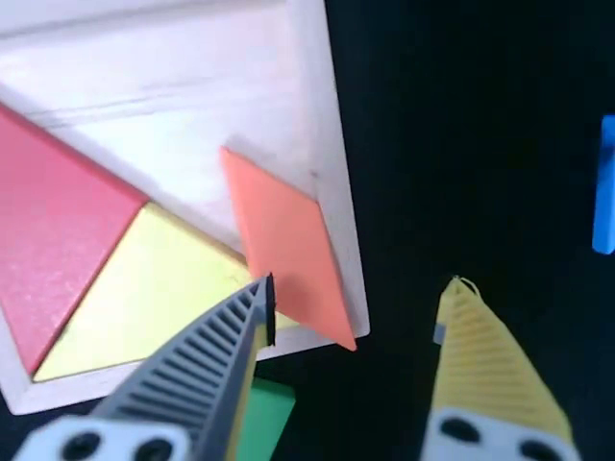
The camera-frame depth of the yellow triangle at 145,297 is 14.0 cm.
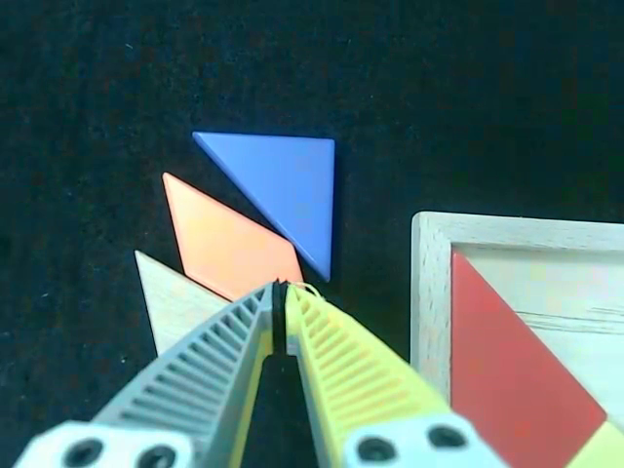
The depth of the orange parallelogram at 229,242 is 14.2 cm.
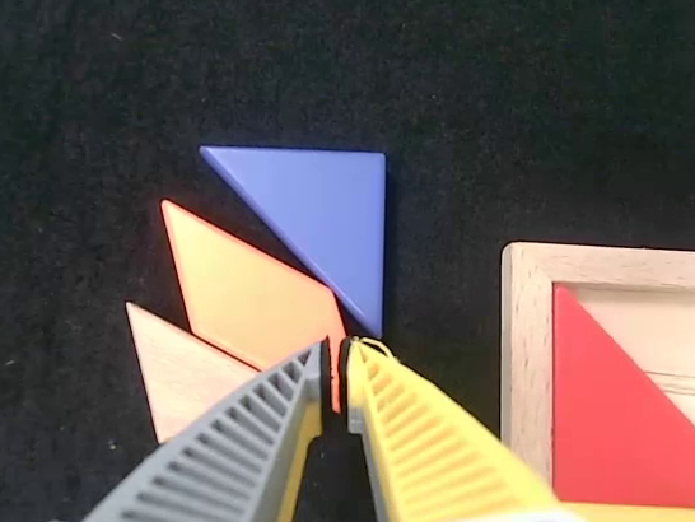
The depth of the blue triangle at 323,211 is 14.5 cm.
